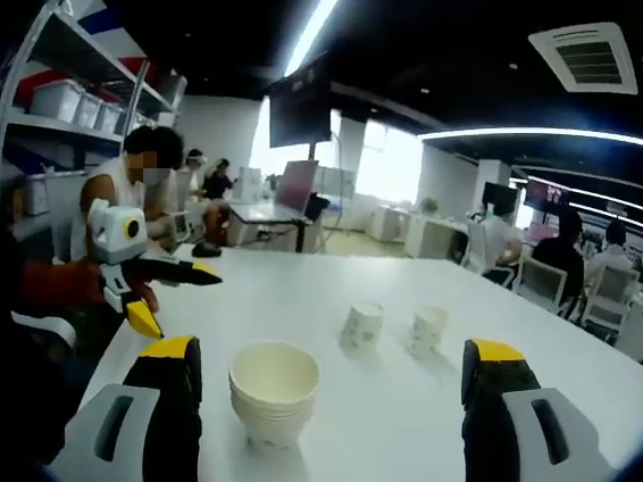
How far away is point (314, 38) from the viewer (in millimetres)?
1836

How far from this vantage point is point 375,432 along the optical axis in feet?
0.714

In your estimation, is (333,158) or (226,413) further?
(333,158)

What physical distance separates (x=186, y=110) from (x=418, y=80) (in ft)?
14.506

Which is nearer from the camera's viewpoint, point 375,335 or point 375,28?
point 375,335

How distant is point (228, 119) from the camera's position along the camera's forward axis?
422.6cm

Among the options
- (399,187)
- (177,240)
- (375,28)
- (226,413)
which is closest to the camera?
(226,413)

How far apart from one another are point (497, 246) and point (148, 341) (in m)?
2.291

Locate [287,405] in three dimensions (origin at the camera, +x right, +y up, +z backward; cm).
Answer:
(-2.5, -11.8, -14.2)

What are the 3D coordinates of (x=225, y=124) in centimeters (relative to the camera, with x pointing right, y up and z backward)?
(-198.1, 235.6, -423.0)

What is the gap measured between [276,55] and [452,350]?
3720mm

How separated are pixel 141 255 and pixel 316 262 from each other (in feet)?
1.997

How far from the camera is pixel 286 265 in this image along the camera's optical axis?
0.746 meters

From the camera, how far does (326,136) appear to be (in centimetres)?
78.0

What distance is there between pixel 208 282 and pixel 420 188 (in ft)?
20.444

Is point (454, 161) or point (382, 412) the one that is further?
point (454, 161)

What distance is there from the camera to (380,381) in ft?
1.028

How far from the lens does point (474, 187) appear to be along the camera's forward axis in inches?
242.90

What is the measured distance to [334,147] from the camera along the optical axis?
485.8 cm

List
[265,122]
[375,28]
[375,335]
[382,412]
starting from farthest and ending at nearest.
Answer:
[265,122] → [375,28] → [375,335] → [382,412]

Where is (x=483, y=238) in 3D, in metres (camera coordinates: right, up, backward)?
(1.402, 0.014, -1.754)

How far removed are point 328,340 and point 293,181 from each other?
2.702 feet

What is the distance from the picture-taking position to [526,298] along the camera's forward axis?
4.416ft
